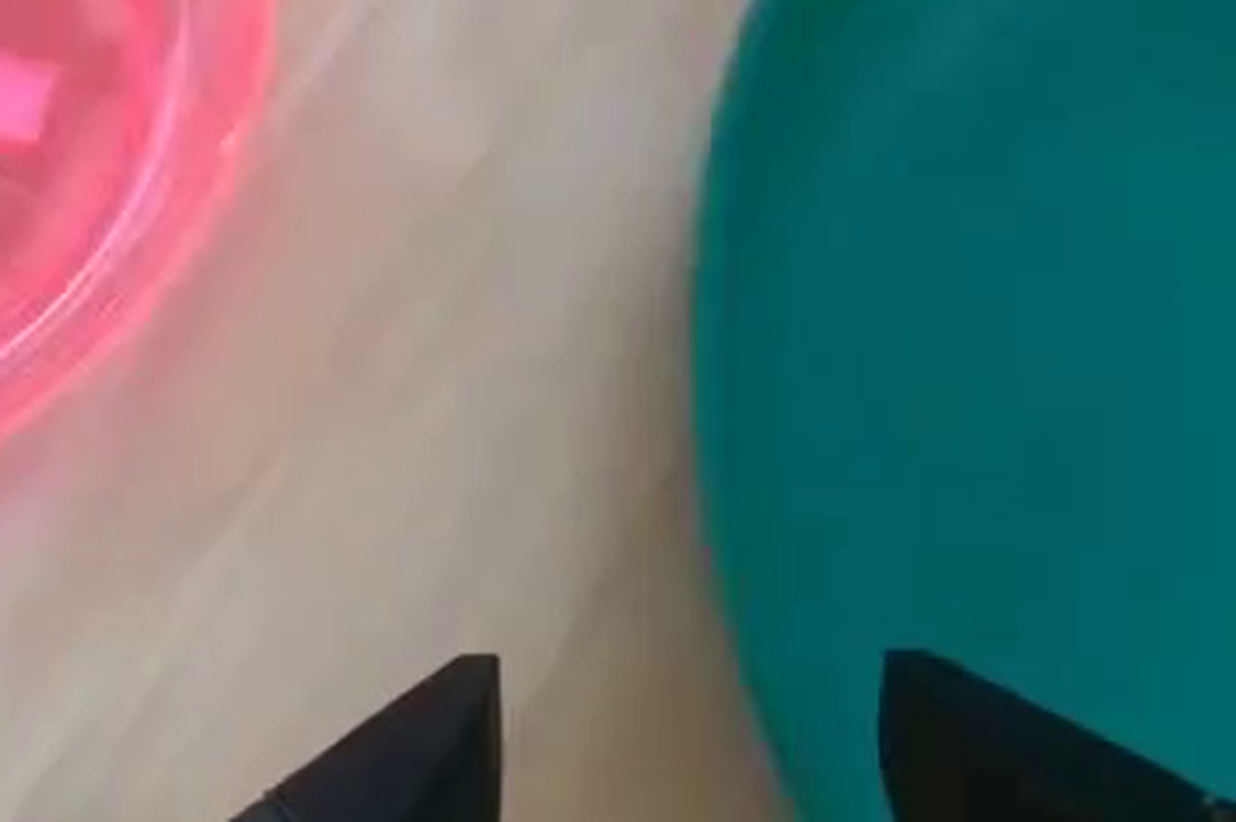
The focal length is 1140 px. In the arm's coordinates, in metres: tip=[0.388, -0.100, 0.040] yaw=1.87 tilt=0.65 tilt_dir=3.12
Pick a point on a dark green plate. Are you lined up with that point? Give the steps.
Dark green plate: at (1195, 274)
Spot straight below the gripper: (577, 743)
Offset right in the image ≈ 0.097 m
Offset up in the image ≈ 0.073 m
Image right, in the arm's axes = (cos(yaw), sin(yaw)) = (cos(1.87), sin(1.87)) = (-0.295, 0.956)
Image up, in the arm's axes = (-sin(yaw), cos(yaw)) = (-0.956, -0.295)
Move = offset right · image right + offset up · image up = 0.097 · (-0.295, 0.956) + 0.073 · (-0.956, -0.295) = (-0.098, 0.071) m
New position = tip + move = (0.388, -0.100) + (-0.098, 0.071) = (0.290, -0.029) m
Distance to move = √((-0.098)² + 0.071²) = 0.121 m
Lined up (within 0.02 m)? 0.121 ≥ 0.02, so no
